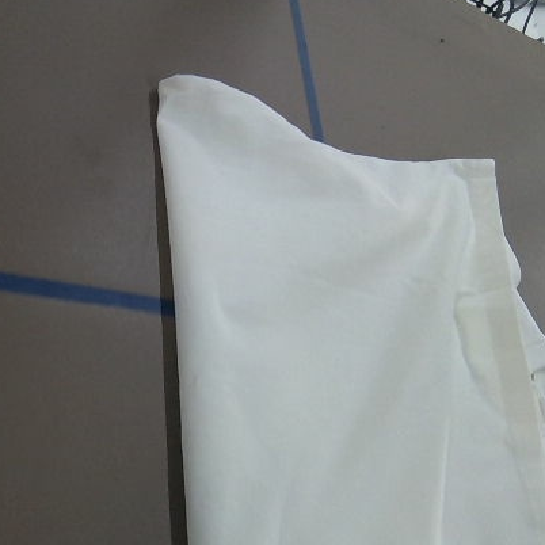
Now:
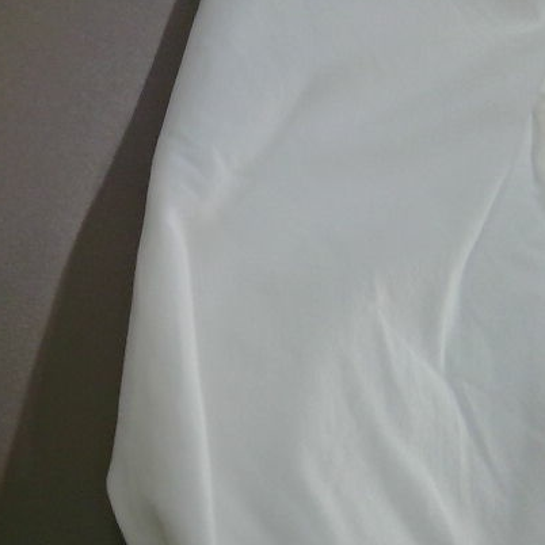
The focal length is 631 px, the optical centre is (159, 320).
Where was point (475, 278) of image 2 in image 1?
[456, 527]
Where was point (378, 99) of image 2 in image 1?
[335, 441]
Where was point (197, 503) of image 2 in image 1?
out of view
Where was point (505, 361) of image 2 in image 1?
out of view
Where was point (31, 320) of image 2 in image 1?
out of view
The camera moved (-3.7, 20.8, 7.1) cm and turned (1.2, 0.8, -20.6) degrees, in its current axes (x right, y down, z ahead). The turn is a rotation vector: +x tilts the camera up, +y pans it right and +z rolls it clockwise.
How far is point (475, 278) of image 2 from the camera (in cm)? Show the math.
Match in image 1: (456, 527)
Lens distortion: small
Corrected for the turn = (456, 527) rotated by (-1.2, -0.8, 20.6) degrees = (354, 631)
Shift in y = 631 - 278 = 353 px
Pixels from centre = 631 - 320 = 311 px
Depth = (focal length * move down - pixels from centre * move ahead) / shift = (631 * 20.8 - 311 * 7.1) / 353 = (13124.8 - 2208.1) / 353 = 10916.7 / 353 = 30.9 cm
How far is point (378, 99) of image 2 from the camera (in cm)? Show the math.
Match in image 1: (335, 441)
Lens distortion: small
Corrected for the turn = (335, 441) rotated by (-1.2, -0.8, 20.6) degrees = (270, 507)
Shift in y = 507 - 99 = 408 px
Pixels from centre = 507 - 320 = 187 px
Depth = (focal length * move down - pixels from centre * move ahead) / shift = (631 * 20.8 - 187 * 7.1) / 408 = (13124.8 - 1327.7) / 408 = 11797.1 / 408 = 28.9 cm
